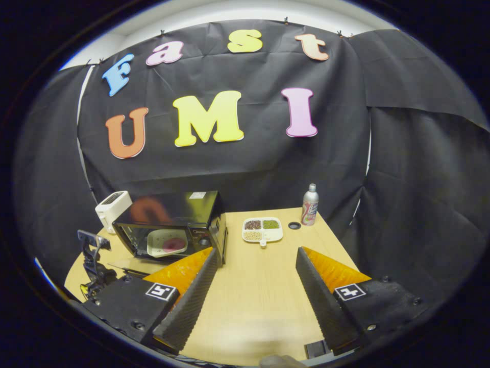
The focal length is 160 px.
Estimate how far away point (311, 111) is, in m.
0.705
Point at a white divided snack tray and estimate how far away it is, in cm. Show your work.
Location: (272, 233)
Endpoints: (242, 230), (282, 230)
Span in the image = 282 − 242 = 40 px
Actual span ≈ 15.7 cm
Depth = focal length × actual span / span in the image = 160 × 15.7 / 40 = 62.8 cm
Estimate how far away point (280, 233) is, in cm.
59.6
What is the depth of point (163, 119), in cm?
68.0
